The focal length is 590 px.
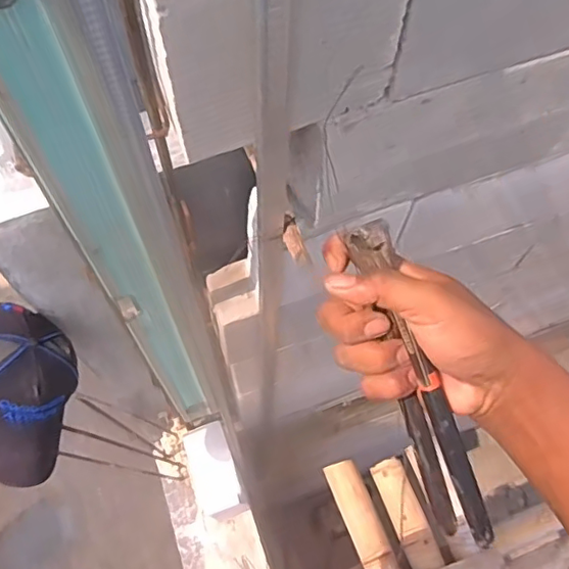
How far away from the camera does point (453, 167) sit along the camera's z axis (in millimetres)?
777

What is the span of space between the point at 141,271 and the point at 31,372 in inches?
17.86

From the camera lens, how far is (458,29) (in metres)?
0.566

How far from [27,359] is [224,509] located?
0.719 meters

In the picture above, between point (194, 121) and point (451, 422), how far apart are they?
335mm

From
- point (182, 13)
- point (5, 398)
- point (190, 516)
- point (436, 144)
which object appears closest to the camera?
point (182, 13)

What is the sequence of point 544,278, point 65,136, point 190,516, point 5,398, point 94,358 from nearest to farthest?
1. point 65,136
2. point 5,398
3. point 94,358
4. point 544,278
5. point 190,516

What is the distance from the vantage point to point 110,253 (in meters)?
0.498

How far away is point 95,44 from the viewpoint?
12.84 inches

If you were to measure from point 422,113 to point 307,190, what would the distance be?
0.533ft

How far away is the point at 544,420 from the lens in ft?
1.251

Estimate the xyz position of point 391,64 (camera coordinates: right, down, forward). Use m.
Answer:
(0.100, -0.205, 0.578)

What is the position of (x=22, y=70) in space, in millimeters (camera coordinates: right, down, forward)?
(-142, -116, 325)

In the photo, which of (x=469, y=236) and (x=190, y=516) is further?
(x=190, y=516)

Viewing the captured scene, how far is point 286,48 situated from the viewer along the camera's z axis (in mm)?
481

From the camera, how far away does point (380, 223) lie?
37.9 cm

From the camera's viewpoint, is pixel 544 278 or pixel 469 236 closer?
pixel 469 236

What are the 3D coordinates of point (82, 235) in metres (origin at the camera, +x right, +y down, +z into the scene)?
(-0.159, -0.038, 0.462)

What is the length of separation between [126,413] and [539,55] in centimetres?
122.7

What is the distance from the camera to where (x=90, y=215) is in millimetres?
446

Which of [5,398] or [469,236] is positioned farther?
[469,236]

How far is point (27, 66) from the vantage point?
324mm

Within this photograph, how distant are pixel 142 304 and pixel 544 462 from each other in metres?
0.389
